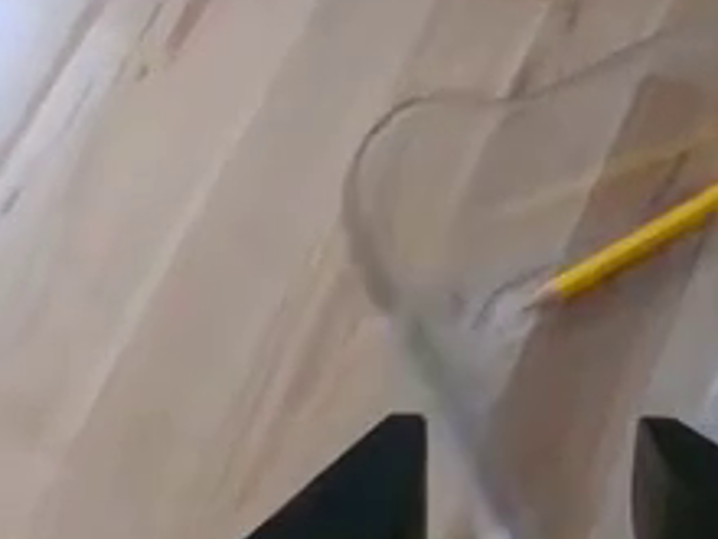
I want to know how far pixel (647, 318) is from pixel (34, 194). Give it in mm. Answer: About 242 millimeters, straight-line.
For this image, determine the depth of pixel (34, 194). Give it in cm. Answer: 42.9 centimeters or so.
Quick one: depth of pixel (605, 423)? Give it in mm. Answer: About 343 millimeters.
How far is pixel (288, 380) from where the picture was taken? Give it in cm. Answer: 37.5 centimeters.
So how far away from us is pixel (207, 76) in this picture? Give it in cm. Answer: About 43.3 centimeters from the camera.
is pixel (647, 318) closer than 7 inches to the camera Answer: No.
